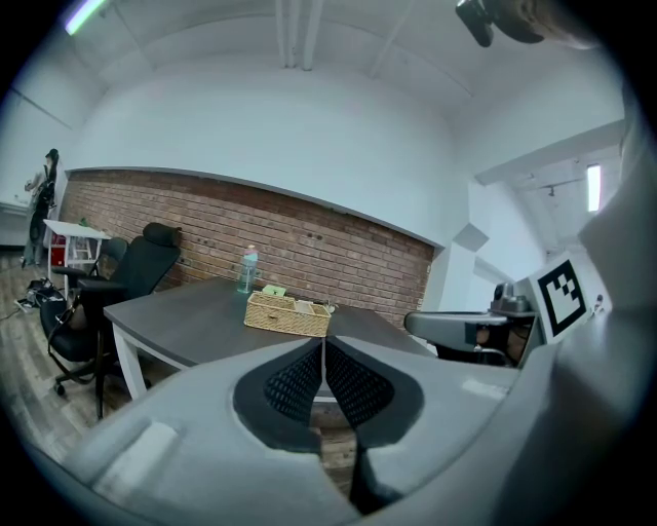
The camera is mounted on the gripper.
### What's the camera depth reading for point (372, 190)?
41.1 in

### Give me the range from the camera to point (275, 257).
41.9 in

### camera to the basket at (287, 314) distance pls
20.7 in

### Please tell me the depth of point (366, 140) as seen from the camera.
40.3 in

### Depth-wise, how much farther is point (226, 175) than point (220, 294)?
7.0 in

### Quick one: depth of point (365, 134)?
40.2 in

